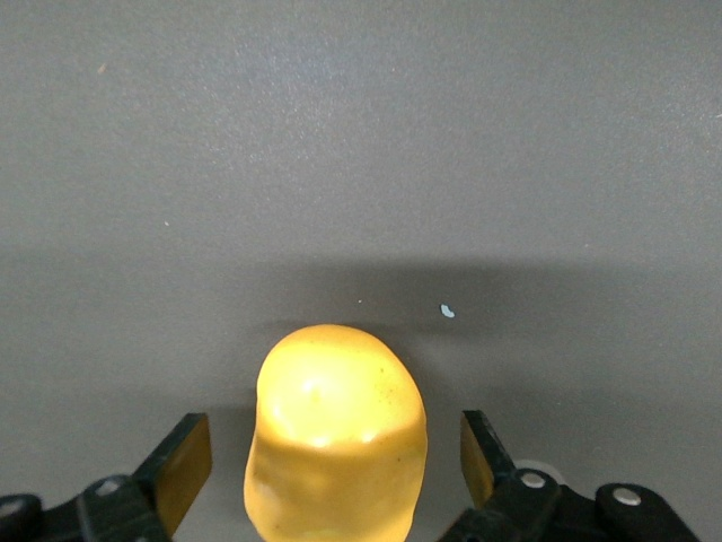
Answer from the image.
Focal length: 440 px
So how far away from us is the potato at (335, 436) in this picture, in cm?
13.8 centimeters from the camera.
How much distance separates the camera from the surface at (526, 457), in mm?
The surface at (526, 457) sits about 188 millimeters away.
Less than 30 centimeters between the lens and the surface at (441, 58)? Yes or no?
Yes.
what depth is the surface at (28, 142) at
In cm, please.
Depth: 16.9 centimeters.
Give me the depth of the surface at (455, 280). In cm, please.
It's 17.6 centimeters away.
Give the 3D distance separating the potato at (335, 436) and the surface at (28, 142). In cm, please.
Somewhere around 16.3 centimeters.
